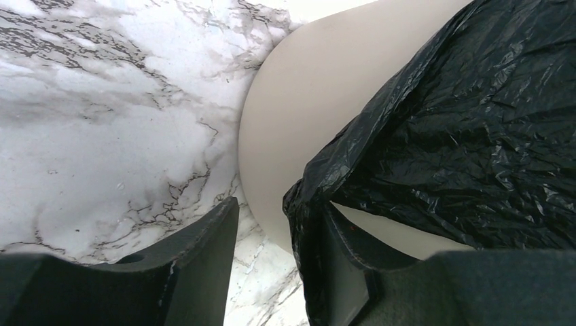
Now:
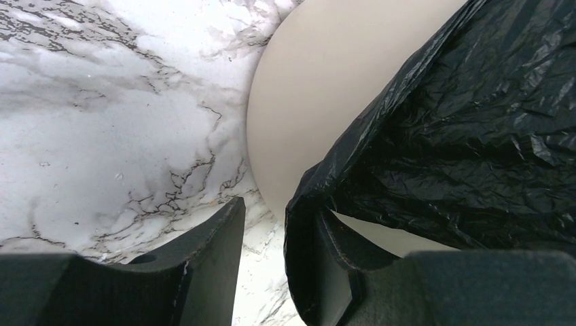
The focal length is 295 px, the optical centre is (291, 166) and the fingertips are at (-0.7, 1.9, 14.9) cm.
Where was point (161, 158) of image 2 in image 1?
[160, 170]
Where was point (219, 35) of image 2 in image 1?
[219, 58]
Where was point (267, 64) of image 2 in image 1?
[260, 84]
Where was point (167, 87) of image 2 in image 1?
[169, 104]
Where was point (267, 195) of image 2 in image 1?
[256, 209]
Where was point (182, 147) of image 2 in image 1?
[180, 159]
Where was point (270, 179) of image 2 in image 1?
[259, 194]
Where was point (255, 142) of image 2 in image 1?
[247, 157]
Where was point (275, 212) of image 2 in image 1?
[263, 226]
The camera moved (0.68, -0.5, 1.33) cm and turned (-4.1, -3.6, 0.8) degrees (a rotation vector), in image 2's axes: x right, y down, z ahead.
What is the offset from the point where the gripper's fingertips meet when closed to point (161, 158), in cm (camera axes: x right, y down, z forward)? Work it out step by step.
In image 1: (160, 170)
Lens distortion: small
Without the rotation = (160, 170) rotated by (4.1, 3.6, -0.8) degrees = (181, 151)
Disparity in x = 181 - 161 = 20 px
Pixels from centre = 181 - 291 = -110 px
Depth = (focal length · move right - pixels from centre · move ahead) / disparity = (295 · 0.68 - (-110) · 1.33) / 20 = (200.6 - (-146.3)) / 20 = 346.9 / 20 = 17.3 cm
Right of the camera = (x - centre x) · depth / focal length = (161 - 291) · 17.3 / 295 = -7.6 cm
Down from the camera = (y - centre y) · depth / focal length = (158 - 166) · 17.3 / 295 = -0.5 cm
From the fingertips = (right, down, depth) - fingertips = (-7.6, -0.5, 17.3) - (-0.7, 1.9, 14.9) = (-6.9, -2.4, 2.4) cm
Would closing now pinch that exact spot? no
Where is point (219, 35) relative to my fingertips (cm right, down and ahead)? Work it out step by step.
In image 1: (219, 58)
Lens distortion: small
Without the rotation = (219, 58) rotated by (4.1, 3.6, -0.8) degrees = (235, 36)
Disparity in x = 235 - 219 = 16 px
Pixels from centre = 235 - 291 = -56 px
Depth = (focal length · move right - pixels from centre · move ahead) / disparity = (295 · 0.68 - (-56) · 1.33) / 16 = (200.6 - (-74.48)) / 16 = 275.08 / 16 = 17.2 cm
Right of the camera = (x - centre x) · depth / focal length = (219 - 291) · 17.2 / 295 = -4.2 cm
Down from the camera = (y - centre y) · depth / focal length = (35 - 166) · 17.2 / 295 = -7.6 cm
From the fingertips = (right, down, depth) - fingertips = (-4.2, -7.6, 17.2) - (-0.7, 1.9, 14.9) = (-3.5, -9.5, 2.3) cm
Would closing now pinch that exact spot? no
